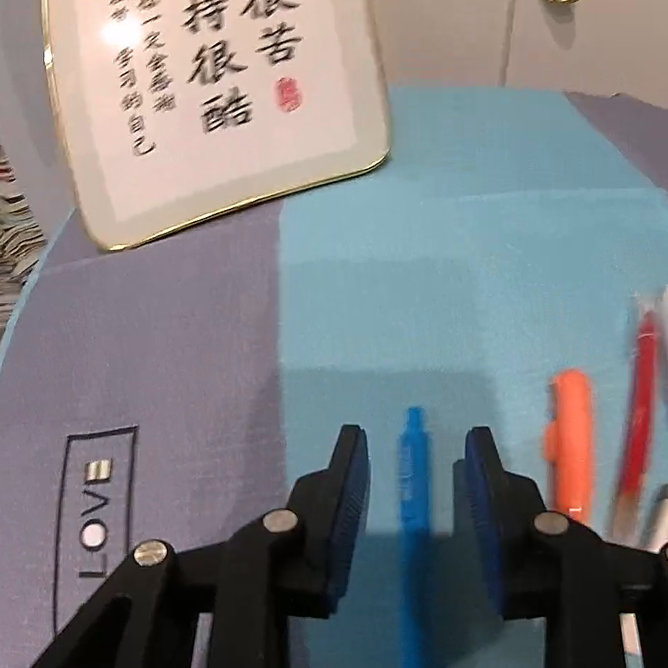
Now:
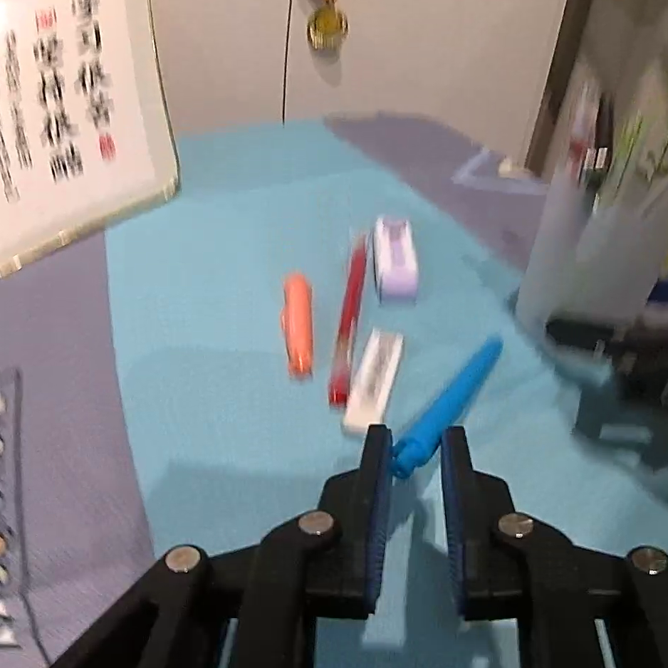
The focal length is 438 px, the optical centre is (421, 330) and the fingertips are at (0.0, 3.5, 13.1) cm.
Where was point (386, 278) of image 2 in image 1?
out of view
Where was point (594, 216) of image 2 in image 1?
out of view
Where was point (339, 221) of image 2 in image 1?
[607, 262]
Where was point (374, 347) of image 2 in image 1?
out of view
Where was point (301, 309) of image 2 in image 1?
[580, 430]
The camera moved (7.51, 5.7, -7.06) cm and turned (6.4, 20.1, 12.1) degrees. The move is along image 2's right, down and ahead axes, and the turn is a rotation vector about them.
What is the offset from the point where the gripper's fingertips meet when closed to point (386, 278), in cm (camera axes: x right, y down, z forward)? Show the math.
In image 1: out of view, so can't triangulate
Estimated depth: about 24.5 cm
Right of the camera = (x - centre x) * depth / focal length = (386 - 421) * 24.5 / 438 = -2.0 cm
Down from the camera = (y - centre y) * depth / focal length = (278 - 330) * 24.5 / 438 = -2.9 cm
Offset = (right, down, depth) - fingertips = (-2.0, -2.9, 24.5) - (0.0, 3.5, 13.1) = (-2.0, -6.4, 11.4) cm
Between the fingers? no
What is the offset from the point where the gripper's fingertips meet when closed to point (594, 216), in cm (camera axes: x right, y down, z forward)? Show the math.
In image 1: out of view, so can't triangulate
Estimated depth: about 18.4 cm
Right of the camera: about 7.9 cm
Down from the camera: about -5.2 cm
Offset = (right, down, depth) - fingertips = (7.9, -5.2, 18.4) - (0.0, 3.5, 13.1) = (7.9, -8.7, 5.3) cm
Between the fingers? no
